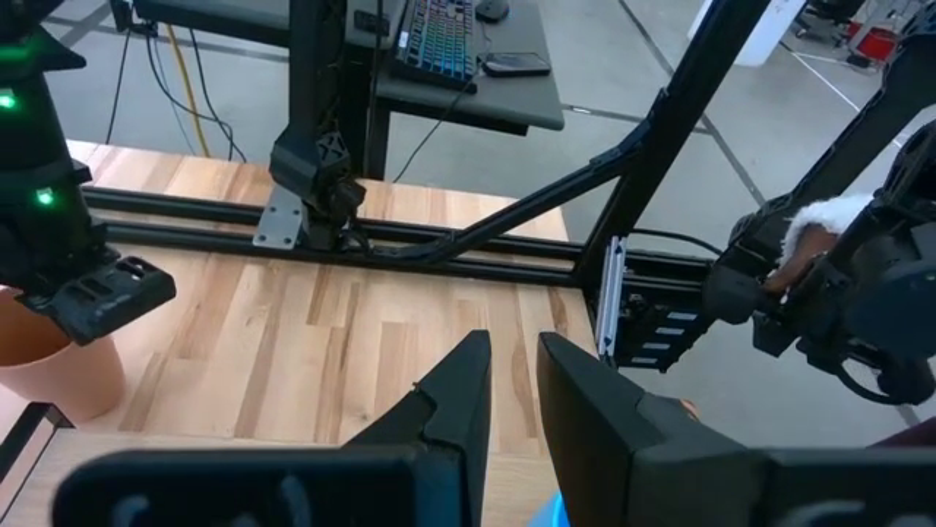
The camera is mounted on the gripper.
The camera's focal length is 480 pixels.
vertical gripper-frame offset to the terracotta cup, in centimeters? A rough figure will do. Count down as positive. +15
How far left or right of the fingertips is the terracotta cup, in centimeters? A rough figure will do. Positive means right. -34
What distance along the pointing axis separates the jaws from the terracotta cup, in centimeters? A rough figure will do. 22
